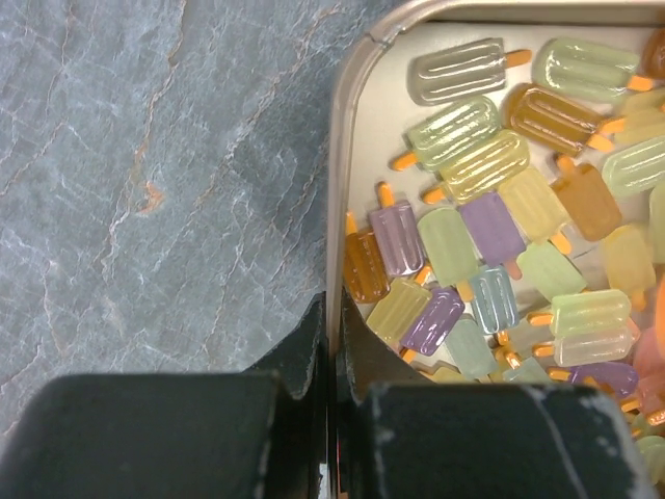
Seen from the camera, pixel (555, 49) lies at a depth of 12 centimeters.
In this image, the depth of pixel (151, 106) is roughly 20 centimeters.
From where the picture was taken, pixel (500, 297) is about 15 centimeters away.
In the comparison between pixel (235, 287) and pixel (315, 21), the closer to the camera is pixel (315, 21).
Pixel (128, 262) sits 23 centimeters from the camera.
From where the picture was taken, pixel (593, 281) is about 15 centimeters away.
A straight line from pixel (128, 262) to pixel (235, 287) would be 7 centimeters long.
